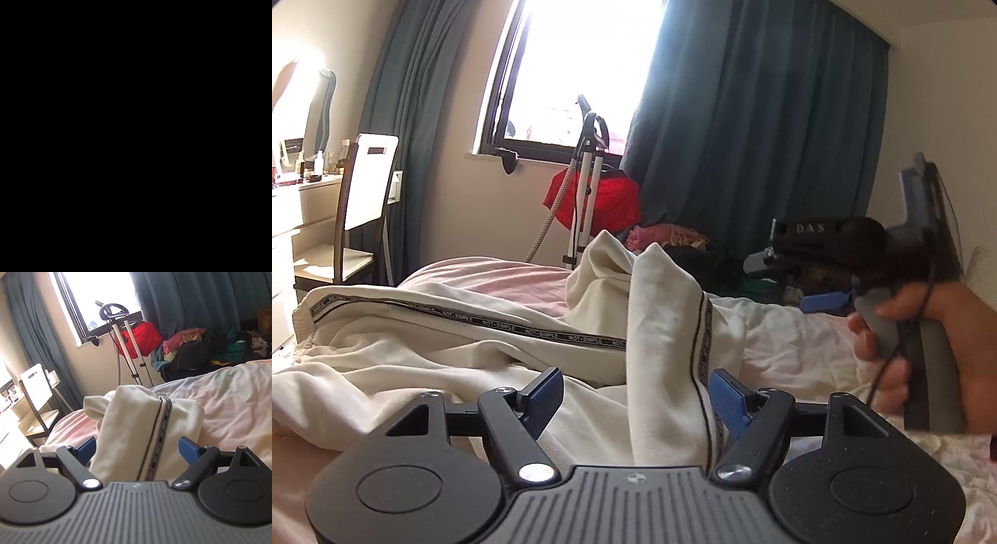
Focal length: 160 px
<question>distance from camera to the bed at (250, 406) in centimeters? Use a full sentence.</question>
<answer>The bed at (250, 406) lies at roughly 34.9 centimetres from the camera.</answer>
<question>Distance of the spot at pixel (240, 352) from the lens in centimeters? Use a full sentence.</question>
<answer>The range from the camera to the spot at pixel (240, 352) is 85.0 centimetres.</answer>
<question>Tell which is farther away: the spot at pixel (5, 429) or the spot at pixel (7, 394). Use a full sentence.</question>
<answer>Of the spot at pixel (5, 429) and the spot at pixel (7, 394), the one farther from the camera is the spot at pixel (7, 394).</answer>
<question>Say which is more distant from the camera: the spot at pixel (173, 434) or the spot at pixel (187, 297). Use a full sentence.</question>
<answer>Between the spot at pixel (187, 297) and the spot at pixel (173, 434), the one that lies farther from the camera is the spot at pixel (187, 297).</answer>
